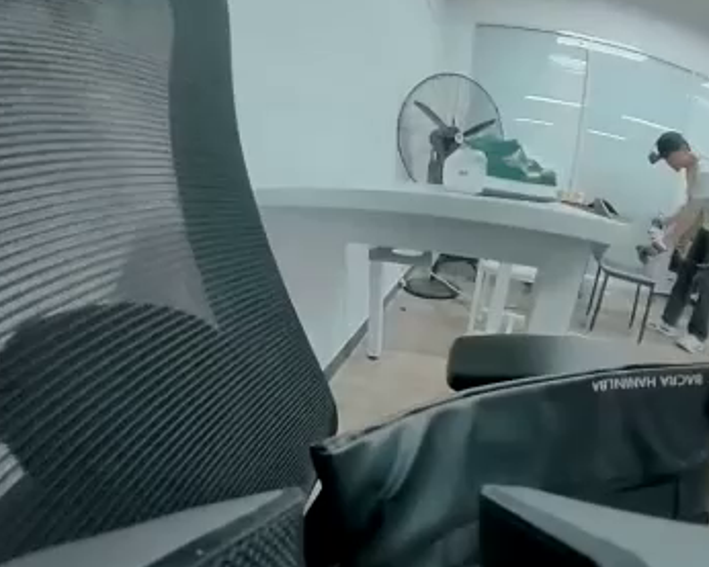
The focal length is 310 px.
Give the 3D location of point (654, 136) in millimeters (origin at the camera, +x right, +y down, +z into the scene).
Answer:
(2855, -1616, 2150)

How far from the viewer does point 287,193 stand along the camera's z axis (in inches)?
16.08

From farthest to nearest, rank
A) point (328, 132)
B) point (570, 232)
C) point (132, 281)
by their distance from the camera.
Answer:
1. point (328, 132)
2. point (570, 232)
3. point (132, 281)

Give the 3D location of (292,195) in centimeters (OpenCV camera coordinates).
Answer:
(-8.2, -11.6, 40.8)

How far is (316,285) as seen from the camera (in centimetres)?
107.6

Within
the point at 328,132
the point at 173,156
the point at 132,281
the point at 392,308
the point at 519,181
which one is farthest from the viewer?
the point at 392,308

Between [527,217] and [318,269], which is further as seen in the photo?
[318,269]

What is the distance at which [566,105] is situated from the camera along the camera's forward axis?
2.466 meters

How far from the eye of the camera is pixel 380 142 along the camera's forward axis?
152.4 cm

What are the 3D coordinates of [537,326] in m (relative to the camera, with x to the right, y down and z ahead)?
(0.247, 0.053, 0.371)

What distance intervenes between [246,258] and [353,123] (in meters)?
1.146

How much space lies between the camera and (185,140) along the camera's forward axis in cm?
19.7

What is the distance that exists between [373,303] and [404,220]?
95.0 cm

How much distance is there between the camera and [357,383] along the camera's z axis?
1.251m

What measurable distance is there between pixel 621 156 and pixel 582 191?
547 mm

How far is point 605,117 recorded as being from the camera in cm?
233.1

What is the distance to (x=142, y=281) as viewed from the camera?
0.164 metres

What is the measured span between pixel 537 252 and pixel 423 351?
1.165m

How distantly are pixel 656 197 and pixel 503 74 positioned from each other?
199.4cm

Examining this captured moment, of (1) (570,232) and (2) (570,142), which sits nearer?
(1) (570,232)

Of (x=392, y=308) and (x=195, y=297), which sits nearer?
(x=195, y=297)

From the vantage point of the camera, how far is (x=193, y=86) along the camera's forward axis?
0.656 feet

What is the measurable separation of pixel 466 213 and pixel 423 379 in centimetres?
105.4
